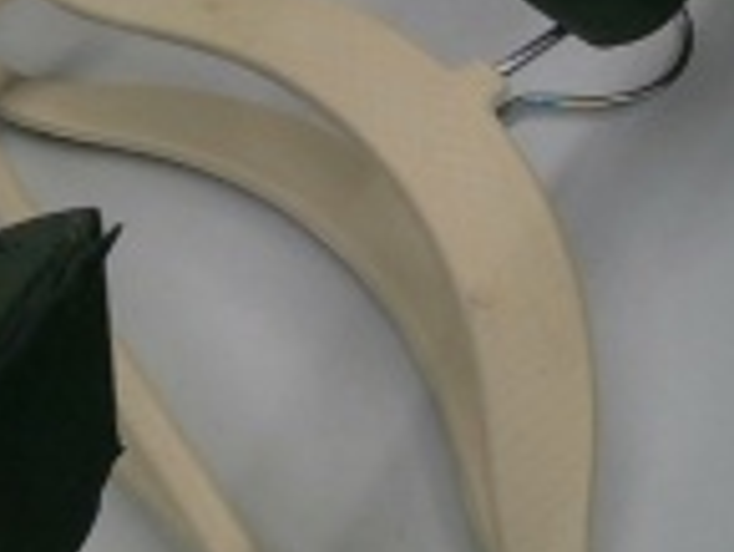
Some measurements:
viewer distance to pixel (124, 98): 21 centimetres
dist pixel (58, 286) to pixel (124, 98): 13 centimetres
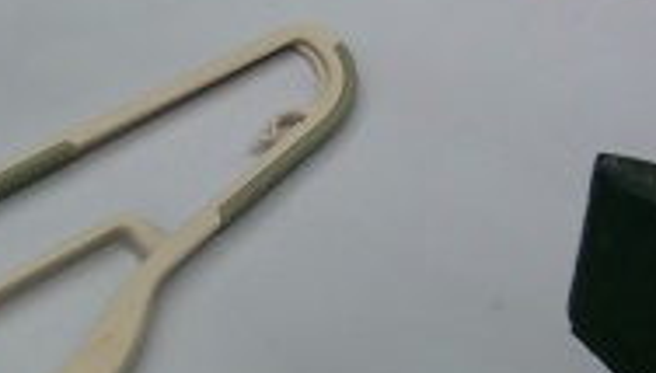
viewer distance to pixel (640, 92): 34 centimetres
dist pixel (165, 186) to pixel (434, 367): 13 centimetres
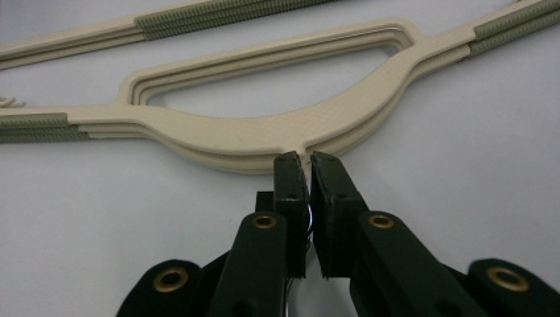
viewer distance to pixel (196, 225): 12 centimetres
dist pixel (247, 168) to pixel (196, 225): 4 centimetres
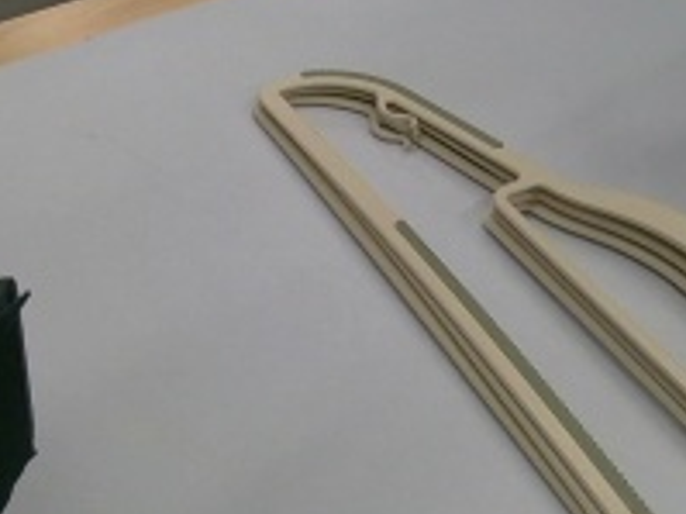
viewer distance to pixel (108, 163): 36 centimetres
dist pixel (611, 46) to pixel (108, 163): 32 centimetres
